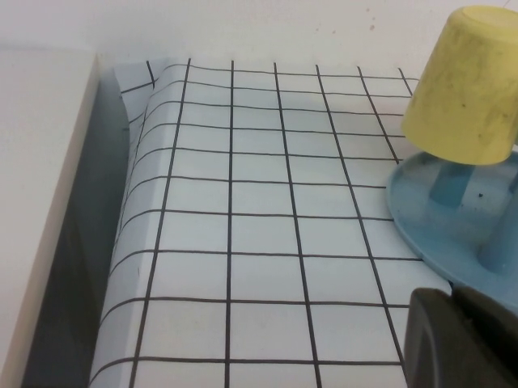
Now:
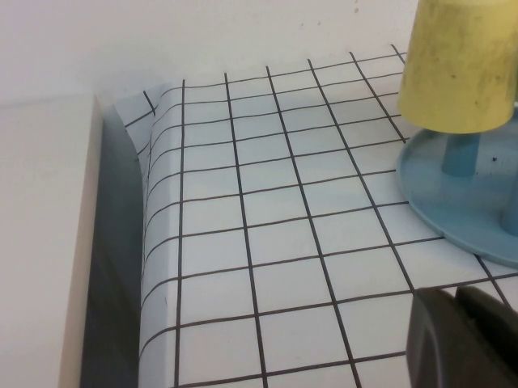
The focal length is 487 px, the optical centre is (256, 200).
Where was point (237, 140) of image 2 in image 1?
[234, 128]
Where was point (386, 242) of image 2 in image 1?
[366, 254]
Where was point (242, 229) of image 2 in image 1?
[226, 215]
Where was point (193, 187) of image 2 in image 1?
[183, 165]
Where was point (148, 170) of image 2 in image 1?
[138, 140]
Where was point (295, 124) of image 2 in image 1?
[294, 124]
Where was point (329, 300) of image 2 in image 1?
[303, 299]
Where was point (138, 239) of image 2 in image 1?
[110, 209]
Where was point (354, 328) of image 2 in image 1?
[322, 331]
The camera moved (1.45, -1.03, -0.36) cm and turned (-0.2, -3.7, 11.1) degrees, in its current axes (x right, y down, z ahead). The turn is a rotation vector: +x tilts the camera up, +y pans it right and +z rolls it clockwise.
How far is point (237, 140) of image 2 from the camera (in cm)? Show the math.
Same point in image 1: (234, 128)
Lens distortion: small
With the camera's turn undone = (234, 128) rotated by (0.2, 3.7, -11.1) degrees = (252, 129)
Disparity in x = 252 - 237 = 15 px
Pixels from centre = 252 - 256 = -4 px
Depth = (focal length * move right - pixels from centre * move ahead) / disparity = (487 * 1.45 - (-4) * (-0.36)) / 15 = (706.15 - 1.44) / 15 = 704.71 / 15 = 47.0 cm
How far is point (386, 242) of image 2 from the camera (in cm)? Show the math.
Same point in image 1: (366, 254)
Lens distortion: small
With the camera's turn undone = (366, 254) rotated by (0.2, 3.7, -11.1) degrees = (408, 228)
Disparity in x = 408 - 386 = 22 px
Pixels from centre = 408 - 256 = 152 px
Depth = (focal length * move right - pixels from centre * move ahead) / disparity = (487 * 1.45 - 152 * (-0.36)) / 22 = (706.15 - (-54.72)) / 22 = 760.87 / 22 = 34.6 cm
